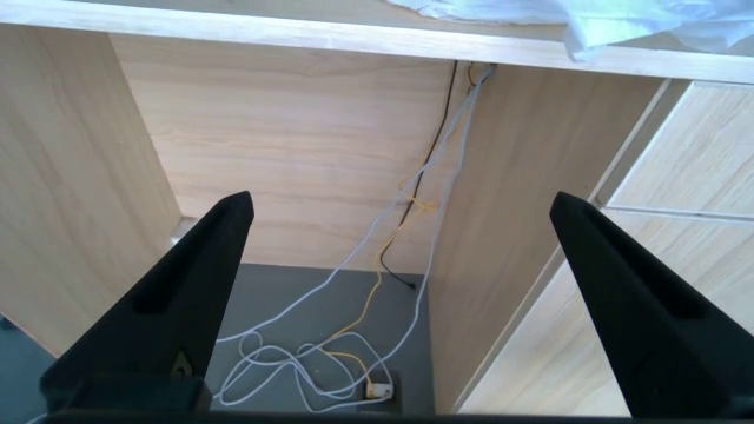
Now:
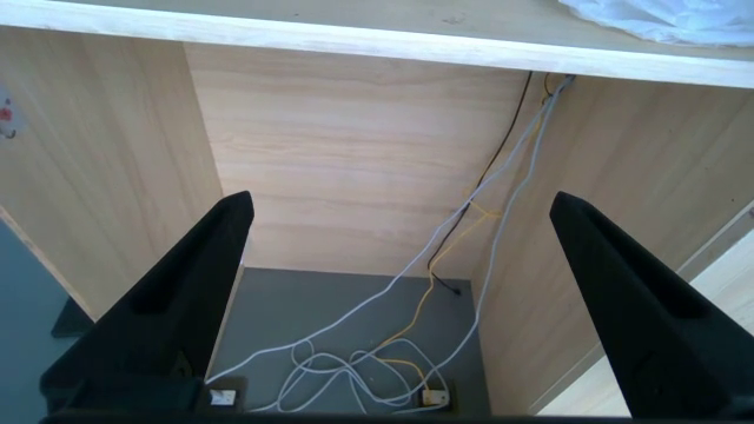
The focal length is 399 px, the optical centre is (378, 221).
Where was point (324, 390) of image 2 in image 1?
[268, 382]
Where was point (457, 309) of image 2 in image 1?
[410, 303]
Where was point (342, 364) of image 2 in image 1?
[288, 356]
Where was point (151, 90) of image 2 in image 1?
[66, 80]
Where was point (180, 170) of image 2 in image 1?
[109, 161]
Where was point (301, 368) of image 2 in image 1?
[247, 360]
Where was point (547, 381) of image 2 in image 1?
[468, 373]
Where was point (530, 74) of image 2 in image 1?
[456, 64]
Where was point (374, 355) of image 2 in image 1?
[321, 348]
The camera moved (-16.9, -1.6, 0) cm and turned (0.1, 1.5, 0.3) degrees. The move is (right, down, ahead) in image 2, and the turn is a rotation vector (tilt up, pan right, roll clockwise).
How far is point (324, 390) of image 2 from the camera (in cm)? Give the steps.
Same point in image 1: (268, 382)
Lens distortion: small
Corrected for the turn = (268, 382) rotated by (-0.1, -1.5, -0.3) degrees = (257, 385)
Parallax in x = 257 - 324 = -67 px
Pixels from centre = 257 - 378 = -121 px
Depth = (focal length * move right - pixels from centre * move ahead) / parallax = (399 * (-16.9) - (-121) * 0) / (-67) = (-6743.1 - 0) / (-67) = -6743.1 / (-67) = 100.6 cm
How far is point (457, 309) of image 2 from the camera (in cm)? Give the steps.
Same point in image 1: (410, 303)
Lens distortion: small
Corrected for the turn = (410, 303) rotated by (-0.1, -1.5, -0.3) degrees = (400, 303)
Parallax in x = 400 - 457 = -57 px
Pixels from centre = 400 - 378 = 22 px
Depth = (focal length * move right - pixels from centre * move ahead) / parallax = (399 * (-16.9) - 22 * 0) / (-57) = (-6743.1 - 0) / (-57) = -6743.1 / (-57) = 118.3 cm
